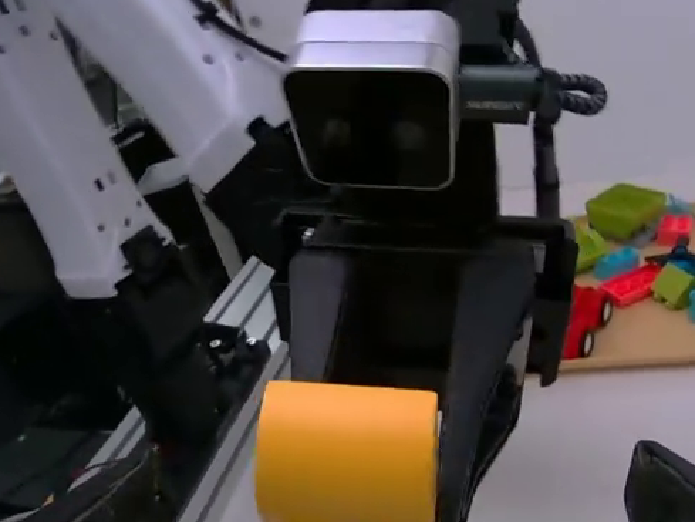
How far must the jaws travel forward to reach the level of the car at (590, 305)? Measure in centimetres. 36 cm.
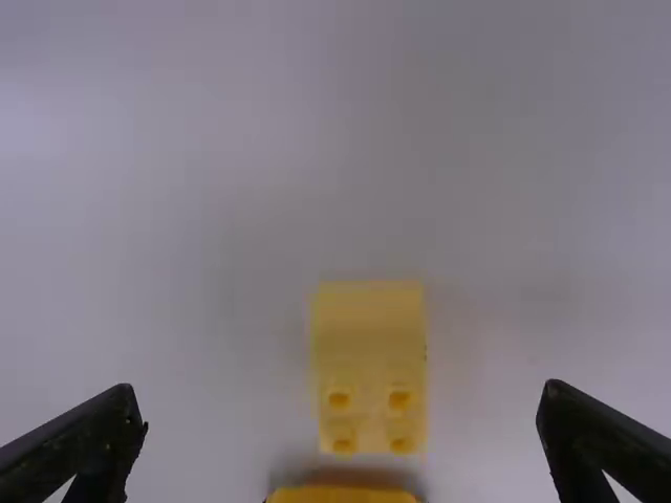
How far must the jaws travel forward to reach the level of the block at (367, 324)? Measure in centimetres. 2 cm.
